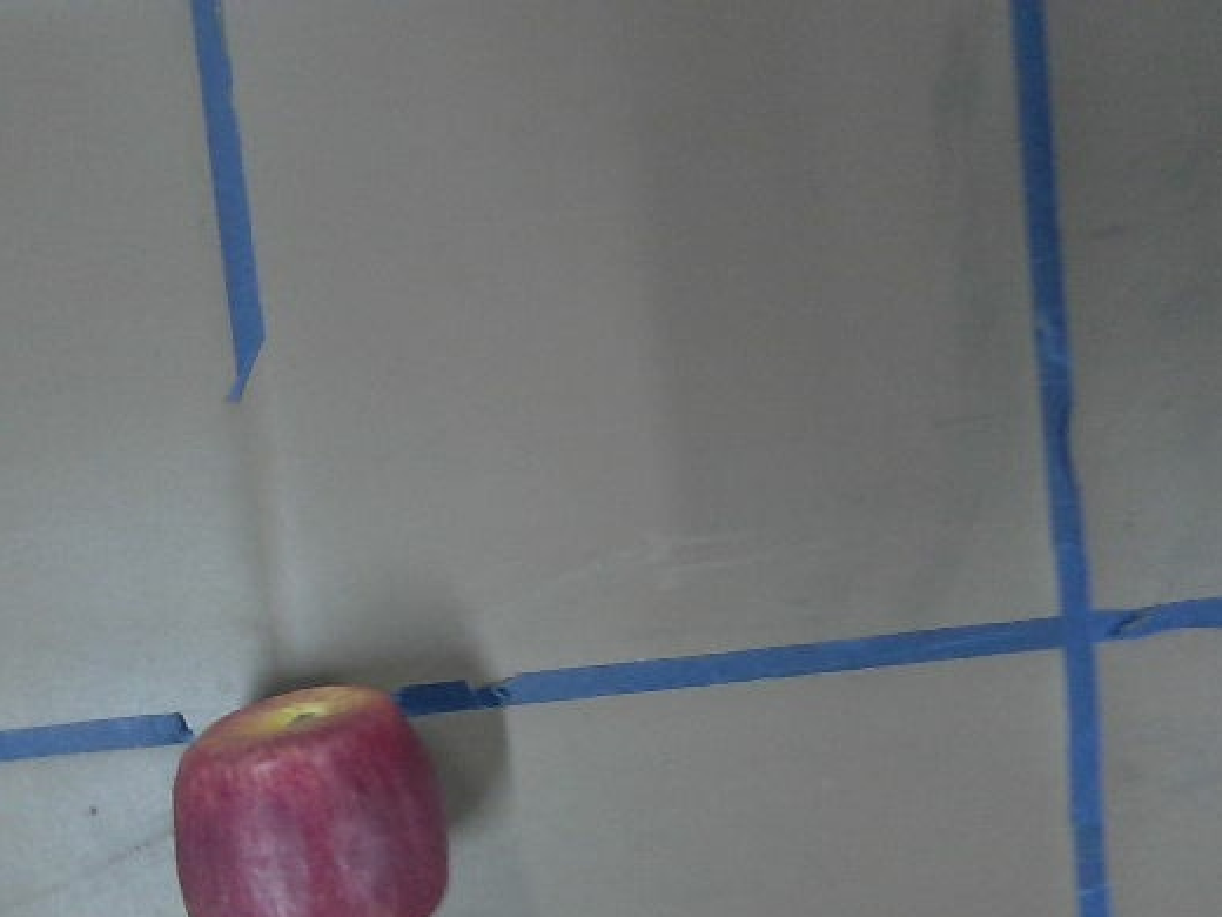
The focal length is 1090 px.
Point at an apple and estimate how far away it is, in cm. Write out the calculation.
Pixel: (304, 798)
Opposite edges: (177, 862), (441, 801)
Apparent size = sqrt((441 - 177)^2 + (862 - 801)^2) = 271 px
True size ≈ 7.2 cm
Distance from the camera = focal length * true size / apparent size = 1090 * 7.2 / 271 = 29.0 cm
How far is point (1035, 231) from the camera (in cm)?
32.5
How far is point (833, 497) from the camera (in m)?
0.334
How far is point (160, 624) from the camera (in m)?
0.341
